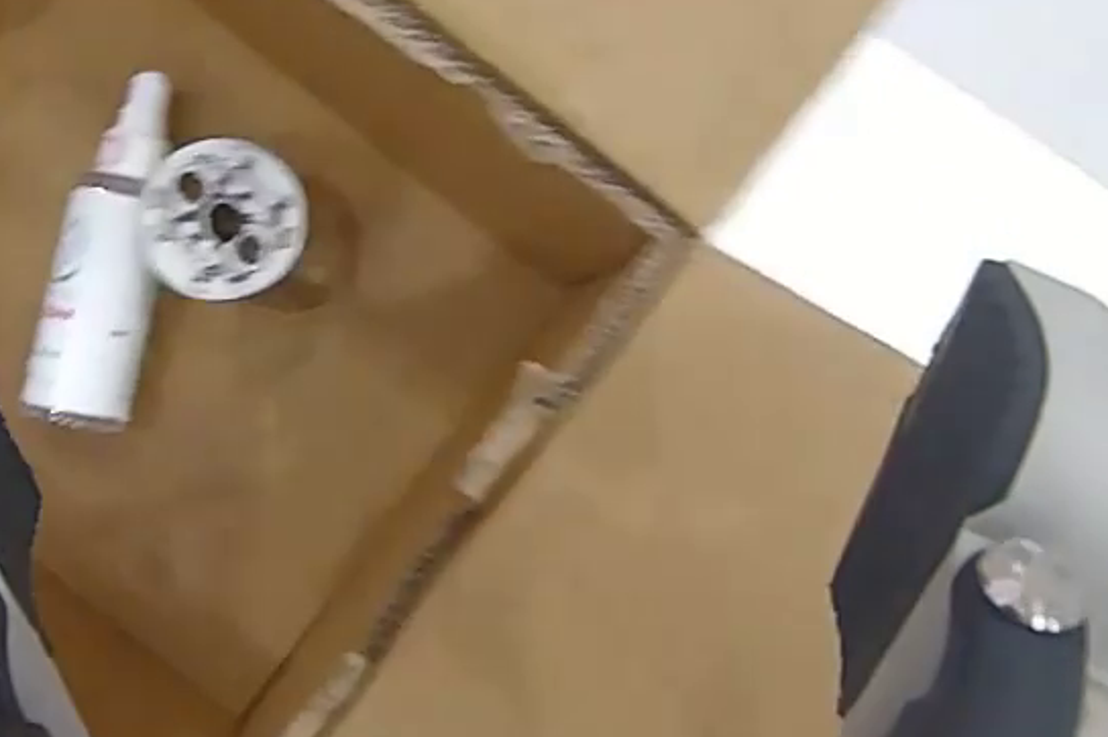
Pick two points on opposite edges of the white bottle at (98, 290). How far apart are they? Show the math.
Real span ≈ 13.9 cm
Edges: (71, 424), (143, 73)
Span in pixels = √((143 - 71)² + (424 - 73)²) = 358 px
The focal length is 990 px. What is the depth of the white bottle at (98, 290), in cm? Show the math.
Depth = focal length · real span / span in pixels = 990 · 13.9 / 358 = 38.4 cm
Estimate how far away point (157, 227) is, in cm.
36.2
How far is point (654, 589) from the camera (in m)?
0.240
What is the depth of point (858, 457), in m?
0.239
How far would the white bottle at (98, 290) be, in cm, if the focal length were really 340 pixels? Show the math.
Depth = focal length · real span / span in pixels = 340 · 13.9 / 358 = 13.2 cm
